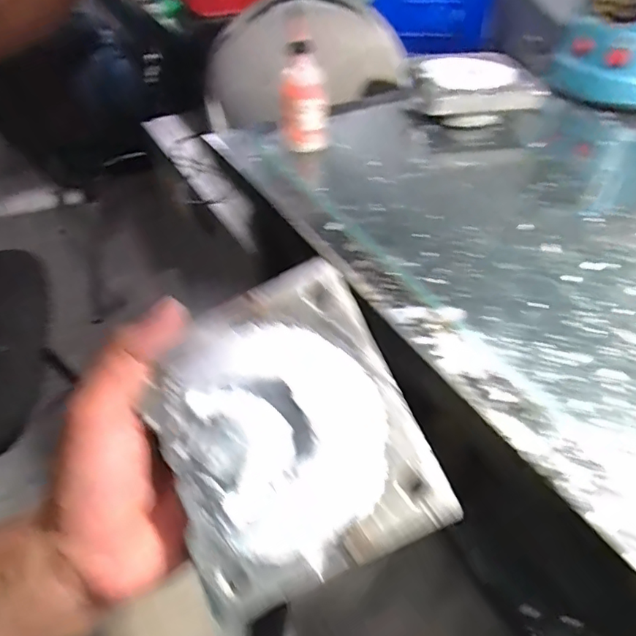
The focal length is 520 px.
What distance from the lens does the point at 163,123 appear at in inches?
40.20

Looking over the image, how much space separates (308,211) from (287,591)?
0.30m

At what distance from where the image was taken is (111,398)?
0.24 meters

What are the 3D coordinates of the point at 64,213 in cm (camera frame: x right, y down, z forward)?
(-80.9, -33.3, 167.4)

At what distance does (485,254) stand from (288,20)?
0.55 m

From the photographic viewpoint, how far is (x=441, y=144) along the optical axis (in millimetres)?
544

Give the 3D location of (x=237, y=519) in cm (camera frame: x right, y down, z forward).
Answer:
(-3.6, 8.9, 23.2)

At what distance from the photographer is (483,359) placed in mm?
323

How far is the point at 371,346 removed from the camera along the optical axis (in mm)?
246

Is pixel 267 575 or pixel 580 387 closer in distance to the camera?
pixel 267 575

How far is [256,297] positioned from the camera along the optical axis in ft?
0.85

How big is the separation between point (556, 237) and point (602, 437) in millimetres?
183

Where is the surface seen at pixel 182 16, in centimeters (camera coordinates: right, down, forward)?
(-26.0, -57.8, 100.5)

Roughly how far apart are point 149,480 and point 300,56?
38.9 cm

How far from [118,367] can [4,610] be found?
0.12 metres

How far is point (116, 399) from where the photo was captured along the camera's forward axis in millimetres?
247

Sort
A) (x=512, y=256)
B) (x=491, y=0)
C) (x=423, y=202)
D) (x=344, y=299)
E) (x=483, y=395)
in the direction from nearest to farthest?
(x=344, y=299) < (x=483, y=395) < (x=512, y=256) < (x=423, y=202) < (x=491, y=0)

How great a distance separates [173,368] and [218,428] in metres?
0.04

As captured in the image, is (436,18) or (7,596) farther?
(436,18)

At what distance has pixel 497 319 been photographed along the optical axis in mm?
347

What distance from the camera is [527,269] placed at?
1.253ft

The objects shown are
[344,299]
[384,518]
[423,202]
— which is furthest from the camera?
[423,202]

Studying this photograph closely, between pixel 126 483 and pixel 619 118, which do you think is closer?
pixel 126 483
